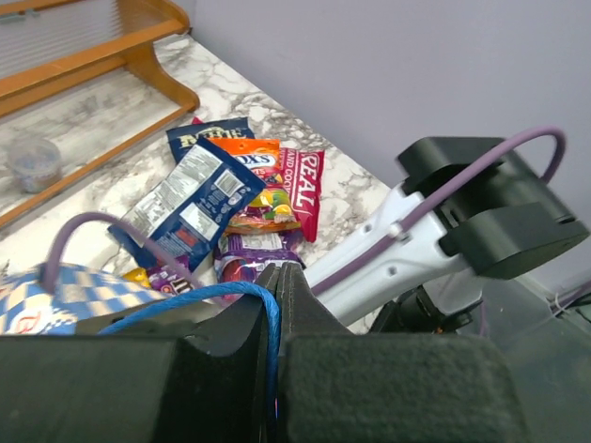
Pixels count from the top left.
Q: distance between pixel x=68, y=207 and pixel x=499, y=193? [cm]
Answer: Roughly 53.7 cm.
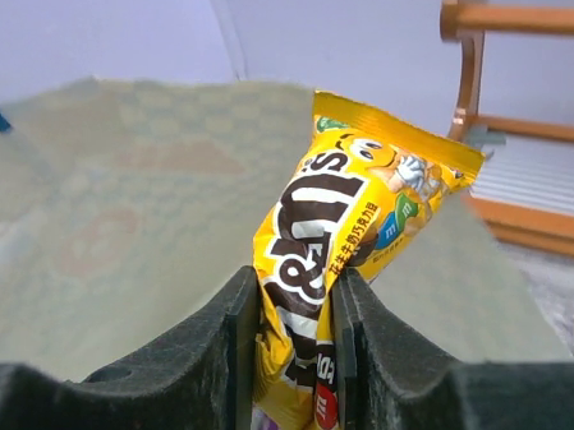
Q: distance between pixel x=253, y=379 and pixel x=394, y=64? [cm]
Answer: Roughly 57.5 cm.
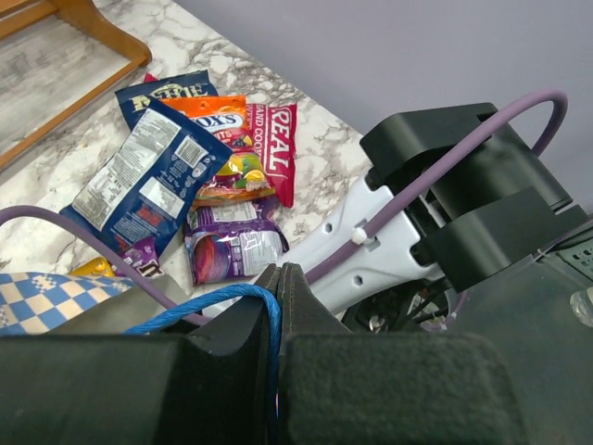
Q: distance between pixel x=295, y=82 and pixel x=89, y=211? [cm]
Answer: Roughly 50.2 cm.
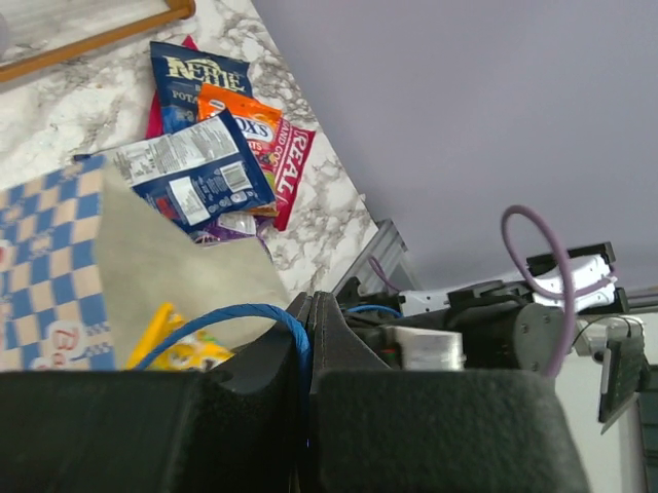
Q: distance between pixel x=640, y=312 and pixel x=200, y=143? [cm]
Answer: Roughly 80.2 cm.
